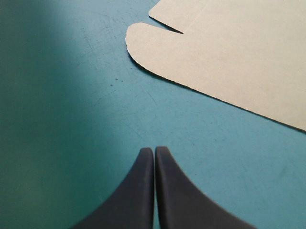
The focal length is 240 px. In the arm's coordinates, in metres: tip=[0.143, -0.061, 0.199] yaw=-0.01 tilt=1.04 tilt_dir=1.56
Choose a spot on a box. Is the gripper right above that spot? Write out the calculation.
Box: at (229, 53)
Spot straight below the gripper: (155, 224)
Gap right in the picture ≈ 0.116 m
Gap up in the picture ≈ 0.220 m
Picture right, in the arm's axes = (cos(yaw), sin(yaw)) = (cos(-0.01), sin(-0.01)) = (1.000, -0.010)
Picture up, in the arm's axes = (-sin(yaw), cos(yaw)) = (0.010, 1.000)
Move = gap right × picture right + gap up × picture up = 0.116 × (1.000, -0.010) + 0.220 × (0.010, 1.000) = (0.118, 0.219) m
Goal = tip + move = (0.143, -0.061) + (0.118, 0.219) = (0.261, 0.158) m
Distance to move = √(0.118² + 0.219²) = 0.249 m
Lined up (within 0.02 m)? 0.249 ≥ 0.02, so no
